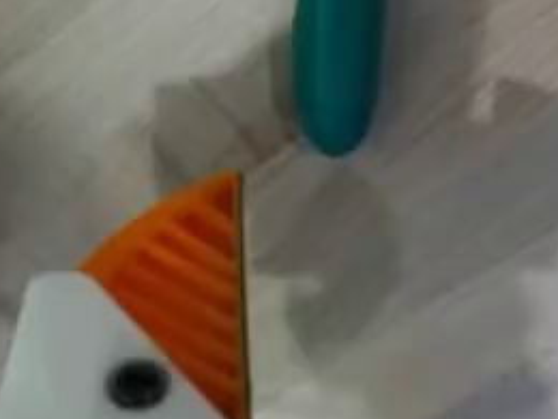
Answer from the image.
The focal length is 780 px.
Question: the depth at the spot at pixel (462,170)?
Answer: 326 millimetres

Question: What depth does the camera see the spot at pixel (483,396) at?
Answer: 340 millimetres

Question: What distance is there between the spot at pixel (483,396) and the spot at pixel (462,170)?
Answer: 98 millimetres

Question: I want to know how far the spot at pixel (462,138) is from the camera.
Answer: 324 millimetres

Question: How far is the spot at pixel (443,413) to the spot at pixel (462,138)?
Answer: 118 millimetres

